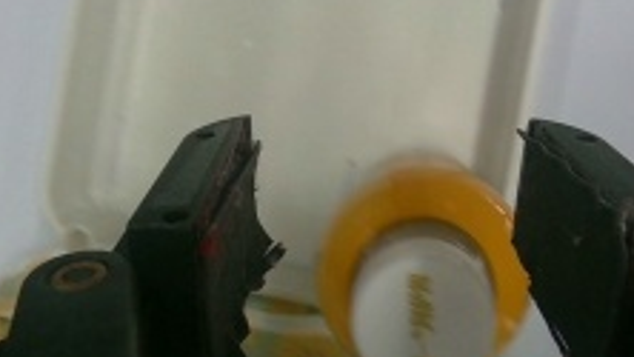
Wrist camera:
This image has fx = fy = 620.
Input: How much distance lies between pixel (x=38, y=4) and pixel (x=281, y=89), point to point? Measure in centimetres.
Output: Approximately 13.9 centimetres.
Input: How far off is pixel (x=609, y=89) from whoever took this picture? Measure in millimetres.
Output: About 272 millimetres.
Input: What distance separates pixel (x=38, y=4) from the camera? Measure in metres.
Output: Somewhere near 0.320 metres.
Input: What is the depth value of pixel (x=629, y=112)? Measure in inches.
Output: About 10.7 inches from the camera.
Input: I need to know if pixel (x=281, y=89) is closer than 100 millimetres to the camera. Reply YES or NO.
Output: NO
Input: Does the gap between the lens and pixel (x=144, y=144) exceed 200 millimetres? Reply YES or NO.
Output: YES
